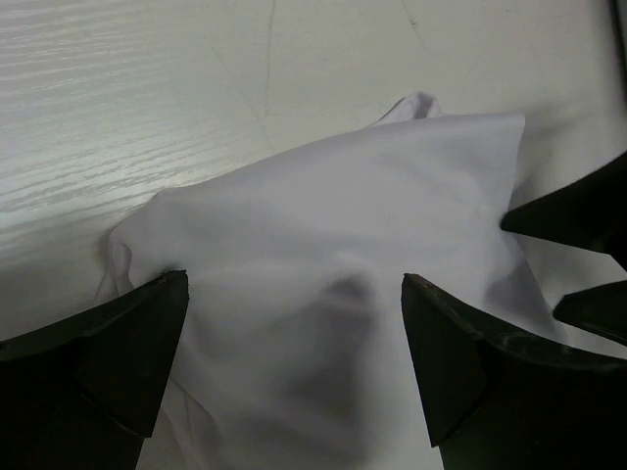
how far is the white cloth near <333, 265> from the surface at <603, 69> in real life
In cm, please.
35.6 cm

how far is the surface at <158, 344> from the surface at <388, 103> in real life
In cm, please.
17.4 cm

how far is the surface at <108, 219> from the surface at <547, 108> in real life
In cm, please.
32.6 cm

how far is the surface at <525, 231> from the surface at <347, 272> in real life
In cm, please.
14.5 cm

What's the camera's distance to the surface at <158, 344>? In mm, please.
123 mm

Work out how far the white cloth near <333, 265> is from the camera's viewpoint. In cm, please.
18.3 cm

